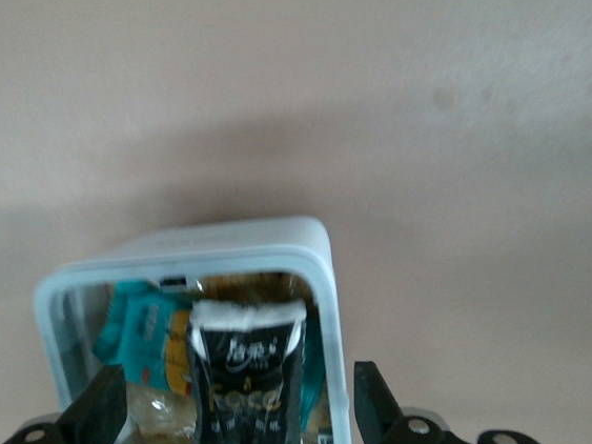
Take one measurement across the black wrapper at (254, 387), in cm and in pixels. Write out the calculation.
Actual size ≈ 4.9 cm
Edge pixels: (192, 387), (300, 387)
Size in pixels = 300 − 192 = 108 px
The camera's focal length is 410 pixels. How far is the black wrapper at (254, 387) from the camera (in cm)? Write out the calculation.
Depth = focal length × actual size / size in pixels = 410 × 4.9 / 108 = 18.6 cm
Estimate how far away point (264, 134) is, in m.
0.293
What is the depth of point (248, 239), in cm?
22.5
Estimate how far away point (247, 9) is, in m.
0.278
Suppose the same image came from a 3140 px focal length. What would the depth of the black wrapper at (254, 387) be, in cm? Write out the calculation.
Depth = focal length × actual size / size in pixels = 3140 × 4.9 / 108 = 142.5 cm
